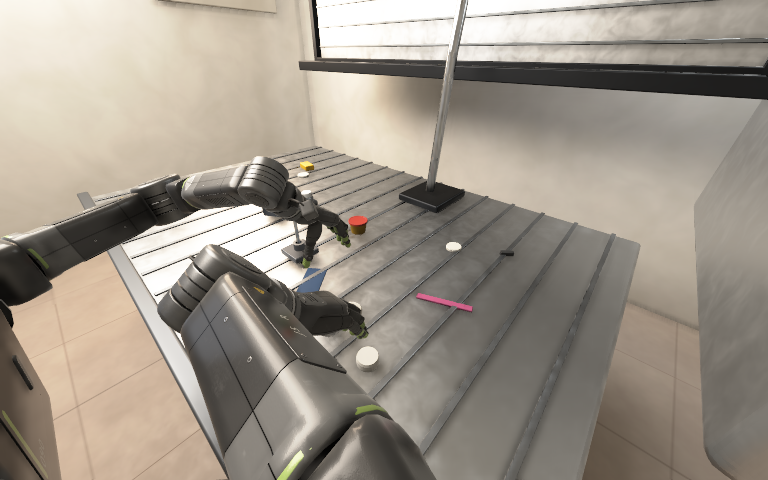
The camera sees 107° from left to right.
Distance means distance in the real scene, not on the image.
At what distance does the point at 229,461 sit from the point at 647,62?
1561mm

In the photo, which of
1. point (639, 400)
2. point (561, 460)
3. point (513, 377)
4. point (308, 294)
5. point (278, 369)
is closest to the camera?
point (278, 369)

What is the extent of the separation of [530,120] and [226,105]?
2526 mm

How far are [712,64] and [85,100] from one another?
3.305 m

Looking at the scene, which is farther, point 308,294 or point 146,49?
point 146,49

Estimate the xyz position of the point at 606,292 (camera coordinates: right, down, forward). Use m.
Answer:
(0.718, 0.169, 0.927)

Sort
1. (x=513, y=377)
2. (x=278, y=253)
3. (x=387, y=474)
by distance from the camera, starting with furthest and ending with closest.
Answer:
(x=278, y=253), (x=513, y=377), (x=387, y=474)

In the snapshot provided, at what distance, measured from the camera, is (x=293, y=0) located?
2.699 m

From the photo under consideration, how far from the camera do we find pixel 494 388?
0.654 meters

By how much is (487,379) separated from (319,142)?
3239mm

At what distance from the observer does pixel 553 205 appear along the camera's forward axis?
6.364ft

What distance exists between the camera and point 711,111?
1.326m

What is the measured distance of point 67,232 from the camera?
0.478 meters

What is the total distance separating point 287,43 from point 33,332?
9.507 feet

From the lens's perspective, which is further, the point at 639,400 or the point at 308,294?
the point at 639,400

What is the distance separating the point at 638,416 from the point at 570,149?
1.416 meters

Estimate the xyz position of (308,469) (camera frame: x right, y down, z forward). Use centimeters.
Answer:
(-2.9, 8.8, 11.0)

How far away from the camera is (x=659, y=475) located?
109.5 centimetres

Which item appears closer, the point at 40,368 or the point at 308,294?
the point at 308,294

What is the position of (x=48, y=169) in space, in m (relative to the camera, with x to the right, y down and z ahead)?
(-2.280, -0.479, 1.953)

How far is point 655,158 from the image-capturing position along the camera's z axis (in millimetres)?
1514

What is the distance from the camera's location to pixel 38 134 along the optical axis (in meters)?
1.866

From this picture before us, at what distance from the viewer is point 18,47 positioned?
1692 mm
